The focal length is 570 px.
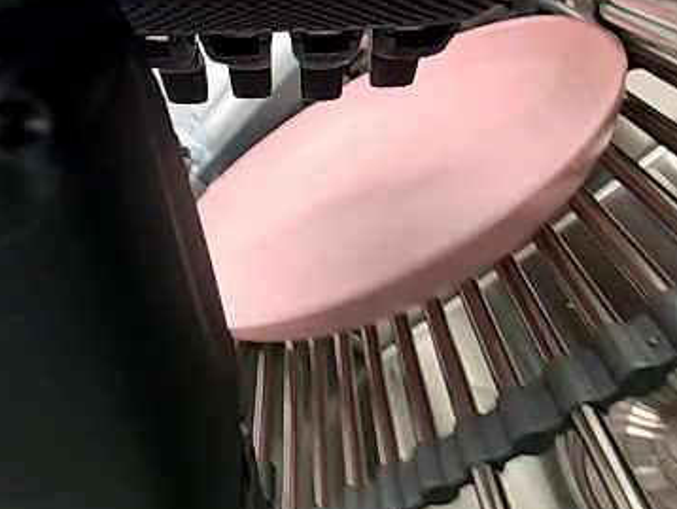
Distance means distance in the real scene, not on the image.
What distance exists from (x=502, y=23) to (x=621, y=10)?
68 mm

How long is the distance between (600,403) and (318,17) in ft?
0.365

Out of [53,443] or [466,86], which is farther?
[466,86]

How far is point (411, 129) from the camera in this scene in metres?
0.263

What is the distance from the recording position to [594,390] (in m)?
0.143

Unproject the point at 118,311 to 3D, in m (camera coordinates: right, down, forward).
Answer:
(-0.021, 0.006, 0.054)

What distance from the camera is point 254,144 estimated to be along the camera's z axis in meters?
0.339

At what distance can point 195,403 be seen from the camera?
0.068 metres

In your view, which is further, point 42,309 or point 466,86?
point 466,86

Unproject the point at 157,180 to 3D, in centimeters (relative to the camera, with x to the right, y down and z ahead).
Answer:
(-2.0, -0.8, 6.2)

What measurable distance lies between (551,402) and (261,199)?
0.184m

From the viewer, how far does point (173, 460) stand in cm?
6.4

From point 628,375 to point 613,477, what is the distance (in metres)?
0.023

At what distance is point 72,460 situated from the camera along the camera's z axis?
0.057m

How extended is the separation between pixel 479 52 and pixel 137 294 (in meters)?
0.220

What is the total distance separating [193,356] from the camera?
0.068m

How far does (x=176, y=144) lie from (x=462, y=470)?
0.406 feet

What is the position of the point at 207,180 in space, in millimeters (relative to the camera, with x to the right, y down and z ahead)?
(-82, -45, 348)

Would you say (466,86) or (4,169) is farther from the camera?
(466,86)

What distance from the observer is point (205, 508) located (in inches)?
2.82

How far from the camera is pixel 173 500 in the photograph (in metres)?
0.066
